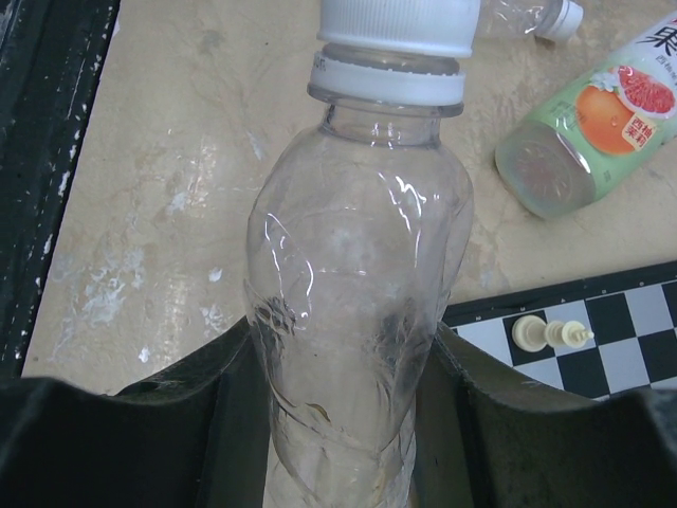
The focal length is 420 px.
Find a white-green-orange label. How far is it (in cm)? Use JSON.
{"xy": [615, 113], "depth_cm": 27.3}
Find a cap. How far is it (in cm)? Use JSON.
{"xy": [424, 26], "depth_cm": 6.9}
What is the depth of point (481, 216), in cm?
33.4
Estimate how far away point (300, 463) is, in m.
0.097
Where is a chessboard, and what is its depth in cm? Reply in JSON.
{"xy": [628, 307], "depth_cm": 32.0}
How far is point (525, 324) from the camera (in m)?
0.292
